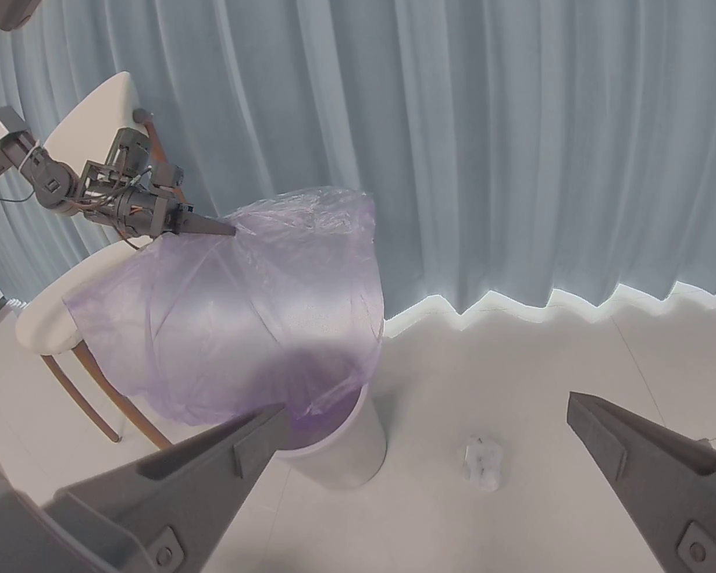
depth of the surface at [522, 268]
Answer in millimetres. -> From the lens, the surface at [522, 268] is about 686 millimetres away.
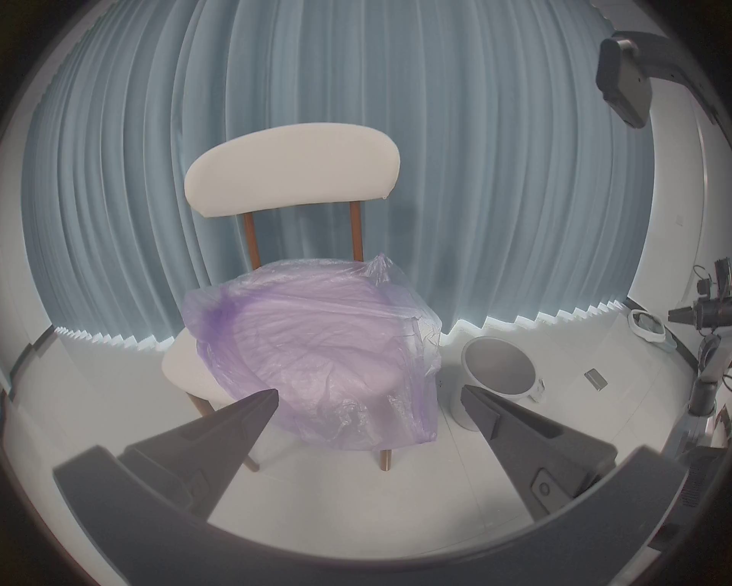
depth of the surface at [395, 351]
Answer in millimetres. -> From the lens, the surface at [395, 351] is about 244 millimetres away.
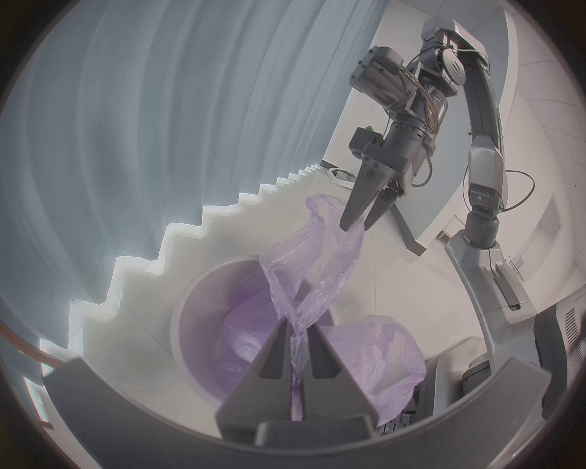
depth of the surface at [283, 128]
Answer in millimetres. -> From the lens, the surface at [283, 128] is about 702 millimetres away.
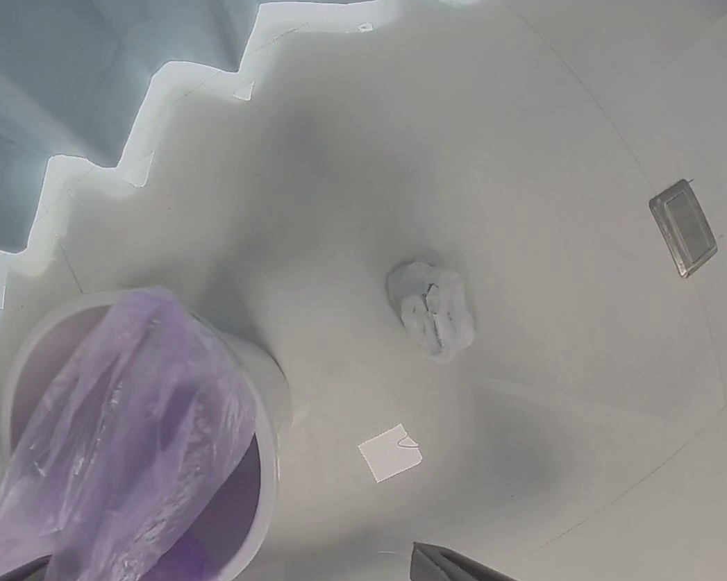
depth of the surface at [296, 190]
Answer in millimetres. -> From the lens, the surface at [296, 190] is about 452 millimetres away.
